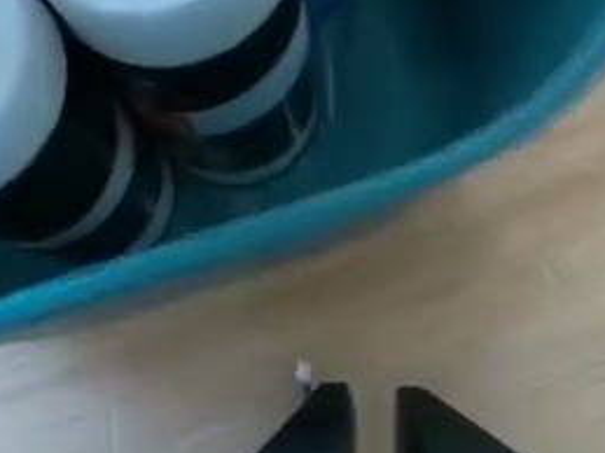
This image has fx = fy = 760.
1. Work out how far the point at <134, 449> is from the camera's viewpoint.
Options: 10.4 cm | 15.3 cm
15.3 cm
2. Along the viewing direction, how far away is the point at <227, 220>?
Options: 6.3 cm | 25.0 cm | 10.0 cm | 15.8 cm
15.8 cm
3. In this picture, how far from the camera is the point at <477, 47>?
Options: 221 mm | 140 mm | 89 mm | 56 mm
140 mm
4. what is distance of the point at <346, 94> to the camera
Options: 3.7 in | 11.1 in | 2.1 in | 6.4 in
6.4 in
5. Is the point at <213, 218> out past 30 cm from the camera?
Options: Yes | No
No
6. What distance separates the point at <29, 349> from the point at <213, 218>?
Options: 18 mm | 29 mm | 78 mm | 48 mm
48 mm
